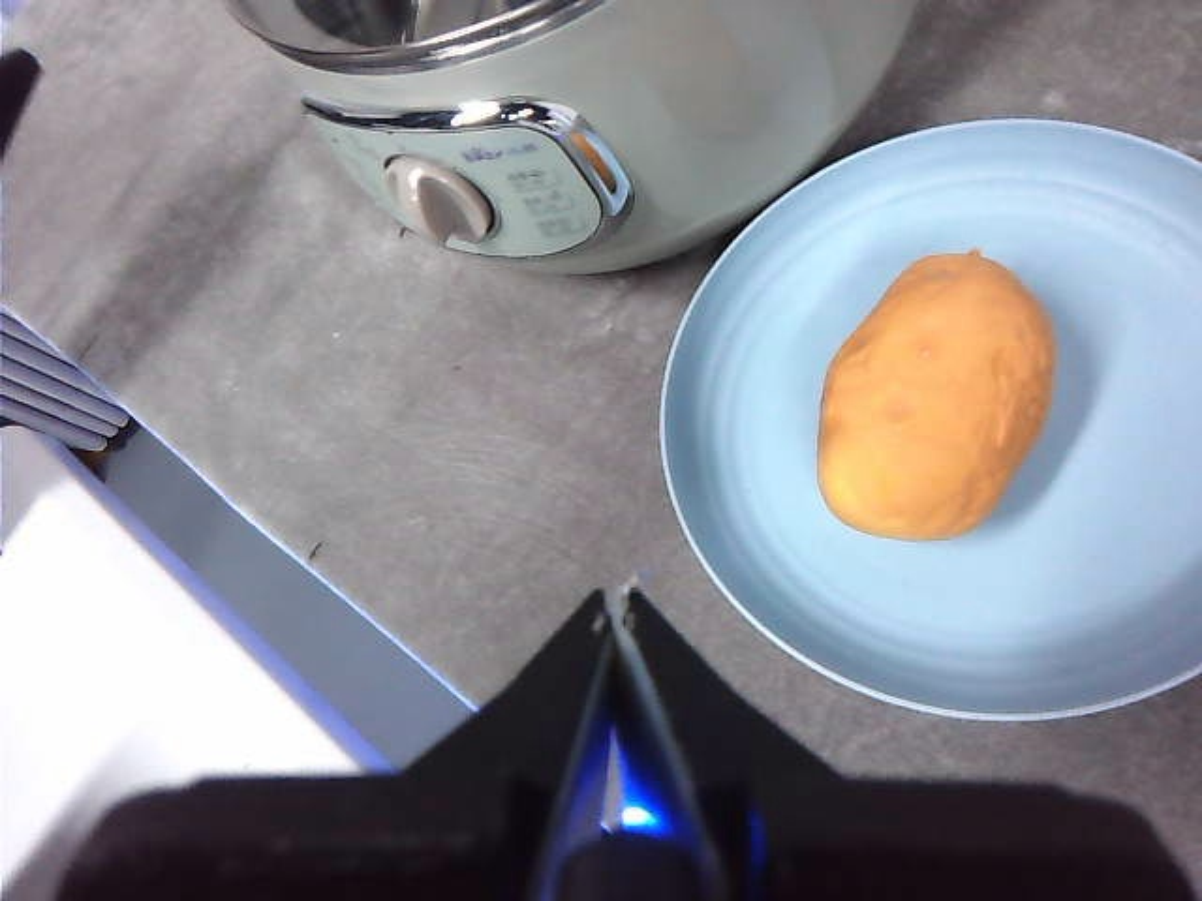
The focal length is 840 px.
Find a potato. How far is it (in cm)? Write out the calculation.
Location: (936, 393)
Edges: (857, 527), (1011, 273)
Apparent span = √((1011 − 857)² + (527 − 273)²) = 297 px
Physical span ≈ 8.7 cm
Depth = focal length × physical span ÷ apparent span = 840 × 8.7 ÷ 297 = 24.6 cm
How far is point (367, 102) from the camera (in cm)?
26.9
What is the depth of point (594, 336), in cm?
35.4
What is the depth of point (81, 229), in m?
0.519
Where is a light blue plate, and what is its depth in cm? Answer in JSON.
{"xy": [1062, 610], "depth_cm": 25.4}
